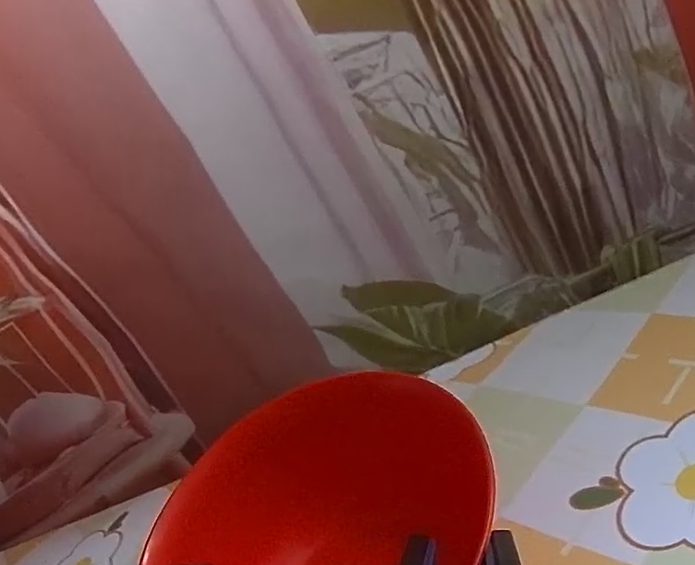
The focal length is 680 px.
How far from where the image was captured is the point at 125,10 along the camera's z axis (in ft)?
1.148

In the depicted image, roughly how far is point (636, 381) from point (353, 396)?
0.114m

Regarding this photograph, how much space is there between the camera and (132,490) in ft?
1.615

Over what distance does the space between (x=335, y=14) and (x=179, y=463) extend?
32.6 cm

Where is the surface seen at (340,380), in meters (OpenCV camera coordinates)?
(-0.002, 0.028, 0.200)

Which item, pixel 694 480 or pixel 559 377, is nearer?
pixel 694 480

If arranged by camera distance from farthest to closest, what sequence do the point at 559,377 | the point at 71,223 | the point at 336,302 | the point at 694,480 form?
1. the point at 336,302
2. the point at 71,223
3. the point at 559,377
4. the point at 694,480

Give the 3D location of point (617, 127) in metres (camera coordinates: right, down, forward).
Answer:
(0.161, -0.099, 0.395)

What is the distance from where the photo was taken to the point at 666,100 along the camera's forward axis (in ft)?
1.255

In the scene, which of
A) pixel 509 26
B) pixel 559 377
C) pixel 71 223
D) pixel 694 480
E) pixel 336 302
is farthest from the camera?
pixel 336 302

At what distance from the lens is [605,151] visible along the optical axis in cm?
40.4

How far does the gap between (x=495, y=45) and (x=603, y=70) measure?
2.59 inches

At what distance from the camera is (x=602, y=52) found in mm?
372

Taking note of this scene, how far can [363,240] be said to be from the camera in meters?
0.429

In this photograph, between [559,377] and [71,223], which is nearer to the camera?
[559,377]

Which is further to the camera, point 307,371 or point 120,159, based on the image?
point 307,371

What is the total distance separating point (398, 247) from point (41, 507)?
1.116 feet

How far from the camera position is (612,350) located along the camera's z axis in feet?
0.863

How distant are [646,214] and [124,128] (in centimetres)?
32.8

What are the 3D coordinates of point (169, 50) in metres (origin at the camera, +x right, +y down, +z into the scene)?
(-0.102, -0.131, 0.366)

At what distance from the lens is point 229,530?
0.200 metres

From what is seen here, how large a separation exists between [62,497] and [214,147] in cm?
29.5

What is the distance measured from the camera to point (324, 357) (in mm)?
464
